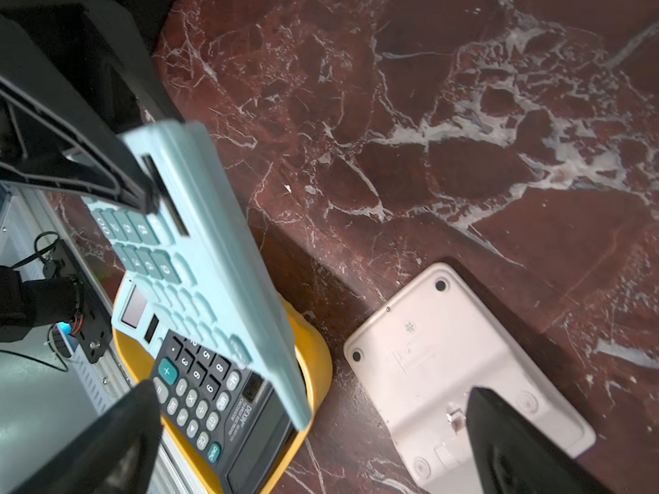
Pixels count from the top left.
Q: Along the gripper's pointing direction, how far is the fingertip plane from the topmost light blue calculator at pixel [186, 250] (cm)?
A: 5.5 centimeters.
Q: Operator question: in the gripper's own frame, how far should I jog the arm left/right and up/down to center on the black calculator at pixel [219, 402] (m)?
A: Left 0.083 meters / down 0.171 meters.
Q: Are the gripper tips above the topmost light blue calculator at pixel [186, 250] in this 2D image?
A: No.
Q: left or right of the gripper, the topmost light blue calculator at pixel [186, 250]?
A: Left.
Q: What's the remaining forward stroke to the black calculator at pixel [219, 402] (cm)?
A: 12.4 centimeters.
